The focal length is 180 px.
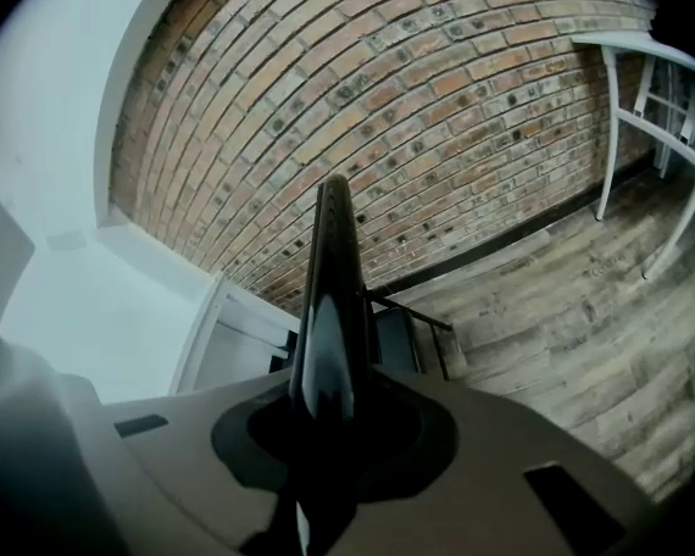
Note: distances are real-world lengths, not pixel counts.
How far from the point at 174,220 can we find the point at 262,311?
0.58 meters

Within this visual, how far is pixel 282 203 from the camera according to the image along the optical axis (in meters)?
0.57

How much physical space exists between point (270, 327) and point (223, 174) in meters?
0.91

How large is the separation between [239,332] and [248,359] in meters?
0.18

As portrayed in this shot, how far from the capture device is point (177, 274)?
72.9 centimetres

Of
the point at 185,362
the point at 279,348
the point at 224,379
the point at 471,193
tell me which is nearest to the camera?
the point at 185,362

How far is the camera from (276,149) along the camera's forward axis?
0.44m

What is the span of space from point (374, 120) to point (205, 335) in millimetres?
784

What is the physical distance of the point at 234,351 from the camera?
3.133 ft

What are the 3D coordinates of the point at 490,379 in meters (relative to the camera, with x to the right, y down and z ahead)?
(0.503, 0.354, 0.503)

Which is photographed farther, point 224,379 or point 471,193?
point 224,379

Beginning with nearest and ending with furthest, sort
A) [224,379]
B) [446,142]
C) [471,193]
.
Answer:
[446,142], [471,193], [224,379]

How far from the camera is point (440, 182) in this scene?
0.51 meters

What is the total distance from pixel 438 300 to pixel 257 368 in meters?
1.13

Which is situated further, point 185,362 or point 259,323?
point 259,323

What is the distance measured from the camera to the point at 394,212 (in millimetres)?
606

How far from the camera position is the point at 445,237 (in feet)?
2.24

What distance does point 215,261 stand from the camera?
2.595 feet

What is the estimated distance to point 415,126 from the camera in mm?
391

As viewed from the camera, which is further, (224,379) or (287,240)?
(224,379)

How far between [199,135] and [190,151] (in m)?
0.07

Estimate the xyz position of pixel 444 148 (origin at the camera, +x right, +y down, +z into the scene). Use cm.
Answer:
(28.3, -37.1, 42.8)

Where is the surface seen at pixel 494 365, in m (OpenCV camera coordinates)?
(0.523, 0.308, 0.519)
